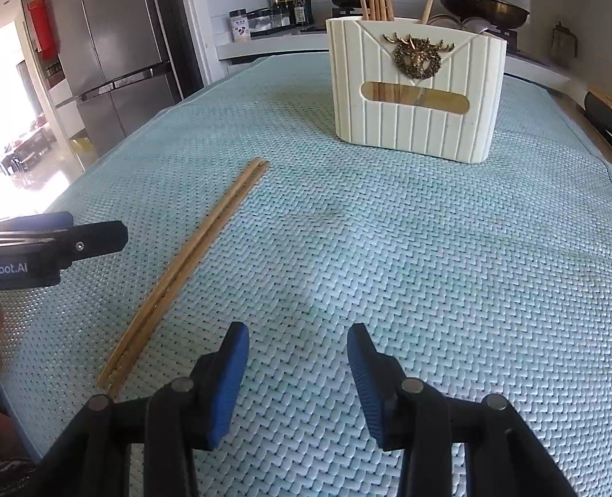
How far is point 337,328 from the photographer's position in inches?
5.76

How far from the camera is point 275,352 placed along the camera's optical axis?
0.454ft

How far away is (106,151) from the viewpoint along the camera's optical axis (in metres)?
1.253

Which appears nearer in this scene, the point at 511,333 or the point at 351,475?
the point at 351,475

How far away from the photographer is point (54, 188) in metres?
2.536

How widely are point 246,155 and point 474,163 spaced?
0.746 ft

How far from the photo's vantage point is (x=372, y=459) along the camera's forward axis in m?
0.099

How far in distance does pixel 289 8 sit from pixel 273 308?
1258mm

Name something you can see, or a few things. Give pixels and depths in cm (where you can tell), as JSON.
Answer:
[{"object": "steel fridge", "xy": [111, 42], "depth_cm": 73.1}, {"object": "cream ribbed utensil holder", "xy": [418, 90], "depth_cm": 20.8}, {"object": "wok", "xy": [481, 8]}]

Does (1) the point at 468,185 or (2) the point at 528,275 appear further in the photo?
(1) the point at 468,185

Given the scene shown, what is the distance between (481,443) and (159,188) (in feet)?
1.021

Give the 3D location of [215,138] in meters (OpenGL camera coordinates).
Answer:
(-0.110, 0.135, -0.330)

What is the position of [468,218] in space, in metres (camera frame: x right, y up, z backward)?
(0.120, 0.022, -0.192)

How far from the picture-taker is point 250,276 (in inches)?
6.99

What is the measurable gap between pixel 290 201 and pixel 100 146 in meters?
1.597

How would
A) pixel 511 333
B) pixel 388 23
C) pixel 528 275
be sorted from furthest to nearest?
1. pixel 388 23
2. pixel 528 275
3. pixel 511 333

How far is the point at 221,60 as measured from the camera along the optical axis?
30.11 inches

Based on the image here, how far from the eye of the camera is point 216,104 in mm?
432
